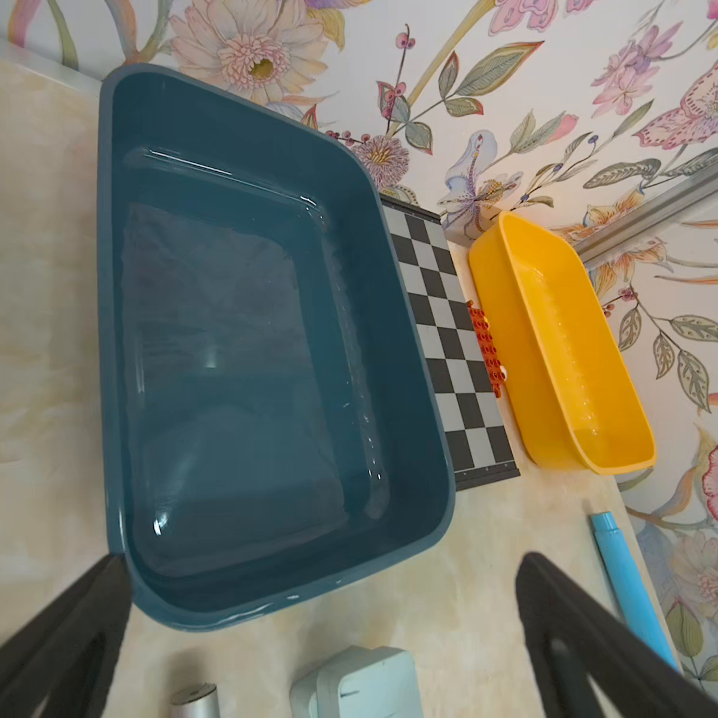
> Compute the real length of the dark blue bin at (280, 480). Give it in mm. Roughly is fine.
Approximately 351 mm.
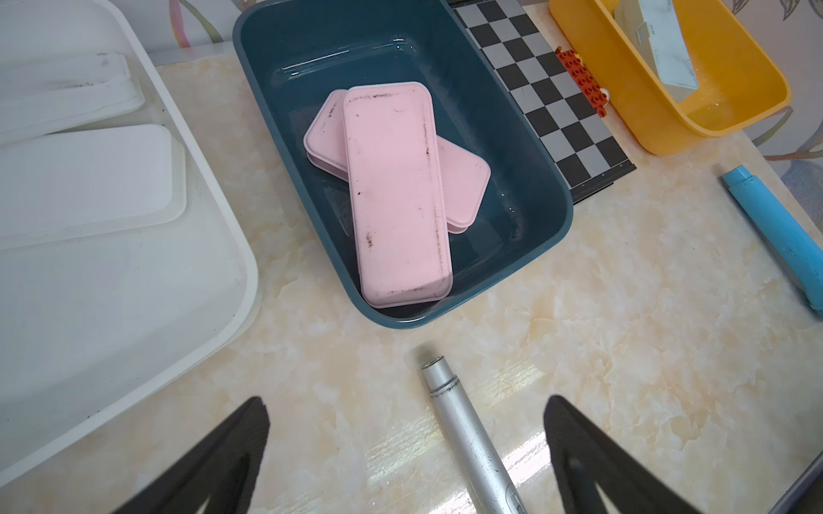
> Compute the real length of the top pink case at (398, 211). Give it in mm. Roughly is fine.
Approximately 199 mm.
